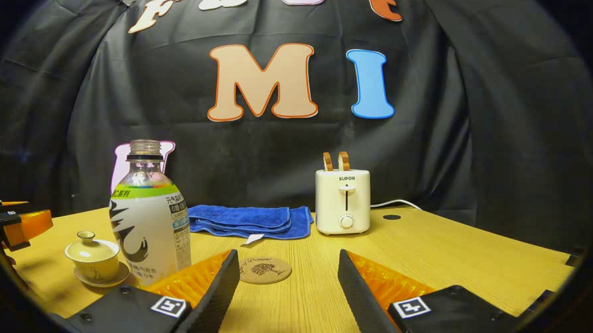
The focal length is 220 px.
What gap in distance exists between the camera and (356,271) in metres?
0.119

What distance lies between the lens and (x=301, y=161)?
0.794 metres

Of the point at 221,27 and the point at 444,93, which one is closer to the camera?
the point at 221,27

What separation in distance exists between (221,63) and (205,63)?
7.5 centimetres

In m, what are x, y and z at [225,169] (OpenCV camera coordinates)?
(-0.268, 0.012, 0.769)

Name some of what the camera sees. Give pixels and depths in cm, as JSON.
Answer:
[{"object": "toaster", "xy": [342, 200], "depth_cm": 52.4}, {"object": "blue towel", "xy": [245, 220], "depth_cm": 57.1}]

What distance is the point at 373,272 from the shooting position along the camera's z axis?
0.117 meters

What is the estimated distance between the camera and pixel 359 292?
0.329ft

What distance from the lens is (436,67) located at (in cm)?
79.9

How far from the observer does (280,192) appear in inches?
31.36

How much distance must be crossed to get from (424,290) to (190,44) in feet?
3.362

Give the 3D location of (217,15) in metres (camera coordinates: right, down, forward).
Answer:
(-0.349, -0.765, 0.667)

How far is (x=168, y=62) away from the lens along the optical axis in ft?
2.235

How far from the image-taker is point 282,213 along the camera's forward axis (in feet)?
2.115

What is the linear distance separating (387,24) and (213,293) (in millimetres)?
1246

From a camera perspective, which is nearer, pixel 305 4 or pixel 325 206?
pixel 325 206

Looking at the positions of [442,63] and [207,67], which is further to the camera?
[442,63]

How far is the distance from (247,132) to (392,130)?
1.901 feet
